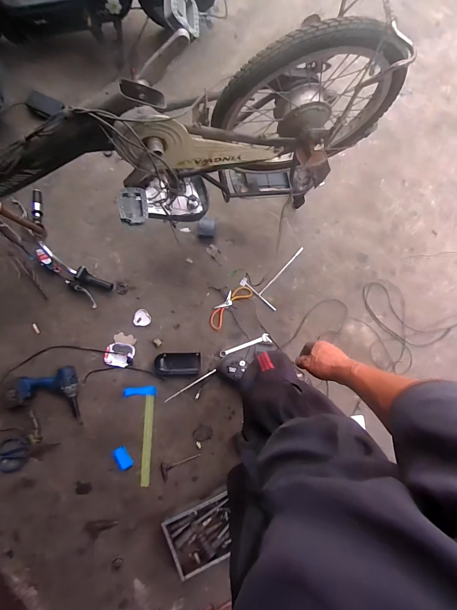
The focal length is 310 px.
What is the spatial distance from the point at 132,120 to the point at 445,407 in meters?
0.69

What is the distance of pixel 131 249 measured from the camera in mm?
1450

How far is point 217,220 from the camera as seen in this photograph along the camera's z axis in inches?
55.81

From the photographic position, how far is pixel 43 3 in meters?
1.30

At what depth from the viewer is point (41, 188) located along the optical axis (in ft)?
4.84

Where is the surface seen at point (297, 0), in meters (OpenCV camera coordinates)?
(0.355, -1.564, 1.579)

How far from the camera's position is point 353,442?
1.348 feet

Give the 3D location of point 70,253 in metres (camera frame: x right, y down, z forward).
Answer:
(-0.754, -0.246, 1.467)

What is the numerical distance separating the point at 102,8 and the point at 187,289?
1.23 meters

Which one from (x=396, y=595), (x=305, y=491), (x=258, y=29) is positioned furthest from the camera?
(x=258, y=29)

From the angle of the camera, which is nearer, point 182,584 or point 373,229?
point 182,584

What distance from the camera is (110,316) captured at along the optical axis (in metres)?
1.40

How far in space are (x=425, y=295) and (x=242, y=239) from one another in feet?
2.79

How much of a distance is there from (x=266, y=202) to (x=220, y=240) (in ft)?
0.89

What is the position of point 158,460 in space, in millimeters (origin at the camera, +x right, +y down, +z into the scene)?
(-284, 630, 1246)

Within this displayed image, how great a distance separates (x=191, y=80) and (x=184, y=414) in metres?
1.64

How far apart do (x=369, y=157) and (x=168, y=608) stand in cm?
206.1

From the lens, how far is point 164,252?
56.09 inches

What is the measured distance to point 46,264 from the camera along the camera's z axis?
138.4 cm

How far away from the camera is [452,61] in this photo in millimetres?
1601

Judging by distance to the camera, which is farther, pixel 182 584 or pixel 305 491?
pixel 182 584

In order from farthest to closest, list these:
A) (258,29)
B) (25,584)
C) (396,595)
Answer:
(258,29), (25,584), (396,595)
